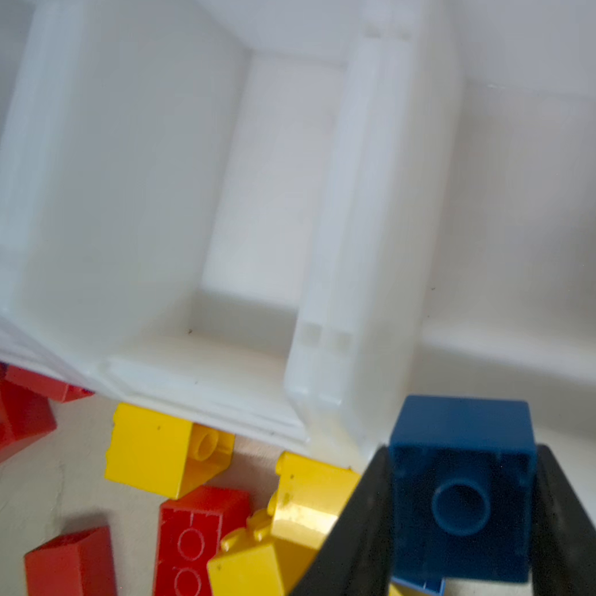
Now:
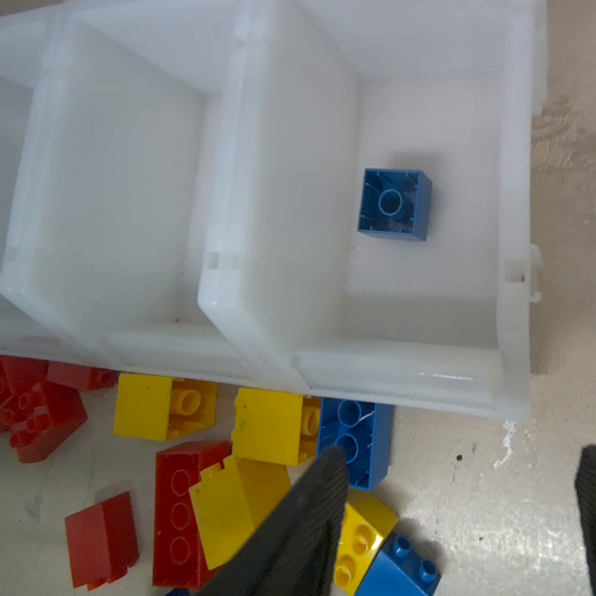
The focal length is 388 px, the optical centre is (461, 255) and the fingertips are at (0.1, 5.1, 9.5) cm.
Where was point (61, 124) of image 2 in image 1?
[70, 76]
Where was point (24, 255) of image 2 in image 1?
[6, 258]
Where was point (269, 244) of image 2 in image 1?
[378, 315]
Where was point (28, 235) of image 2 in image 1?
[14, 231]
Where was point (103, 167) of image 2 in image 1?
[121, 139]
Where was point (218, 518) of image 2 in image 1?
out of view
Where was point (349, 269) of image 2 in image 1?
[426, 315]
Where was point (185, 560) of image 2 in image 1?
out of view
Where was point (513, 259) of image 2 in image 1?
out of view
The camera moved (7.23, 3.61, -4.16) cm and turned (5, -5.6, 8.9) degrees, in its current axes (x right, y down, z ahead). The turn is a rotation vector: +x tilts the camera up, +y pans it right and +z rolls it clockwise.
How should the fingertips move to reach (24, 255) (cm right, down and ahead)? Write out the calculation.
Match in image 1: (6, 258)
Lens distortion: small
Corrected for the turn = (6, 258) rotated by (-5, 5.6, -8.9) degrees = (90, 351)
Shift in y = 351 - 255 = 96 px
Pixels from centre = 351 - 255 = 96 px
Depth = (focal length × move down - pixels from centre × move ahead) / shift = (388 × 3.61 - 96 × (-4.16)) / 96 = (1400.68 - (-399.36)) / 96 = 1800.04 / 96 = 18.8 cm
Right of the camera = (x - centre x) × depth / focal length = (24 - 461) × 18.8 / 388 = -21.2 cm
Down from the camera = (y - centre y) × depth / focal length = (255 - 255) × 18.8 / 388 = 0.0 cm
From the fingertips = (right, down, depth) - fingertips = (-21.2, 0.0, 18.8) - (0.1, 5.1, 9.5) = (-21.3, -5.1, 9.3) cm
Between the fingers? no
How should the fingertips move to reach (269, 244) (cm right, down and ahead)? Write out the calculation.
Match in image 1: (378, 315)
Lens distortion: small
Corrected for the turn = (378, 315) rotated by (-5, 5.6, -8.9) degrees = (429, 358)
Shift in x = 429 - 269 = 160 px
Pixels from centre = 429 - 461 = -32 px
Depth = (focal length × move right - pixels from centre × move ahead) / shift = (388 × 7.23 - (-32) × (-4.16)) / 160 = (2805.24 - 133.12) / 160 = 2672.12 / 160 = 16.7 cm
Right of the camera = (x - centre x) × depth / focal length = (269 - 461) × 16.7 / 388 = -8.3 cm
Down from the camera = (y - centre y) × depth / focal length = (244 - 255) × 16.7 / 388 = -0.5 cm
From the fingertips = (right, down, depth) - fingertips = (-8.3, -0.5, 16.7) - (0.1, 5.1, 9.5) = (-8.4, -5.6, 7.2) cm
Between the fingers? no
